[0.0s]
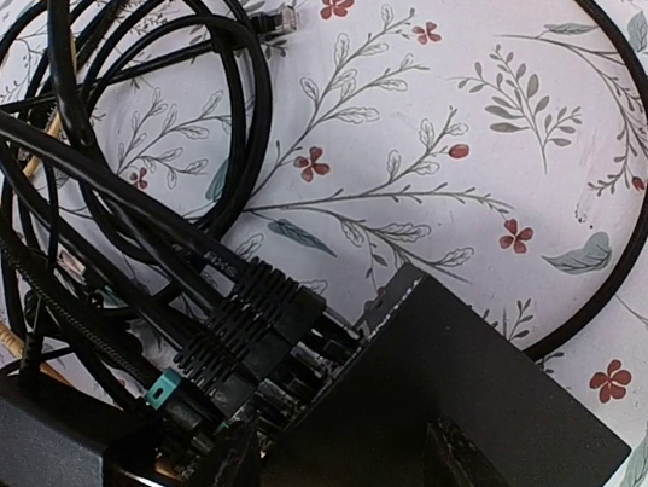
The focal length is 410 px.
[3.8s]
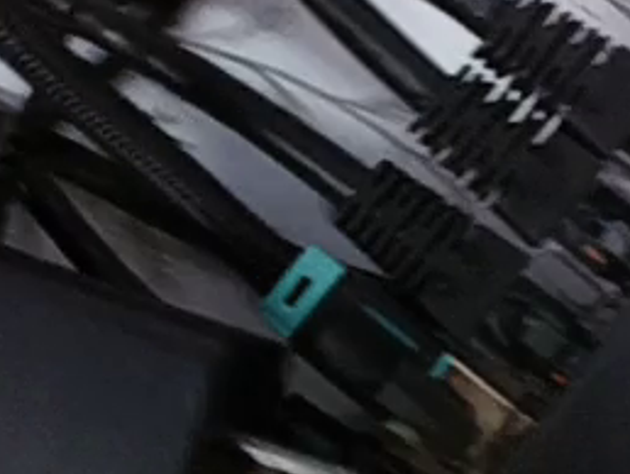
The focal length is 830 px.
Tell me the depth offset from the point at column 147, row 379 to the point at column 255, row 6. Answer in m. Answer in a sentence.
The range offset of the point at column 255, row 6 beyond the point at column 147, row 379 is 0.053 m.
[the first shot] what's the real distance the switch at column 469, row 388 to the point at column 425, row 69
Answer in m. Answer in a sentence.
From the switch at column 469, row 388 to the point at column 425, row 69 it is 0.123 m.
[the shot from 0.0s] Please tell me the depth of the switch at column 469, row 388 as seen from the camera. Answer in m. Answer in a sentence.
The switch at column 469, row 388 has a depth from the camera of 0.094 m.
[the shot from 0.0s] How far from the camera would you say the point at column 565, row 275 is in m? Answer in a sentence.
Measured from the camera, the point at column 565, row 275 is 0.132 m away.
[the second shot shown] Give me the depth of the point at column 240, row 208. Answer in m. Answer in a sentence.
The point at column 240, row 208 has a depth from the camera of 0.128 m.
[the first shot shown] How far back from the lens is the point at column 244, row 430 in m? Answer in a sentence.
Relative to the camera, the point at column 244, row 430 sits at a depth of 0.087 m.
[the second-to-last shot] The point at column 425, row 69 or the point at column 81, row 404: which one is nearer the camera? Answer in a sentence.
Of the point at column 81, row 404 and the point at column 425, row 69, the one nearer the lens is the point at column 81, row 404.
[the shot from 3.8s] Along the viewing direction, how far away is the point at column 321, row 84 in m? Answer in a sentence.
Judging by eye, the point at column 321, row 84 is 0.135 m from the camera.
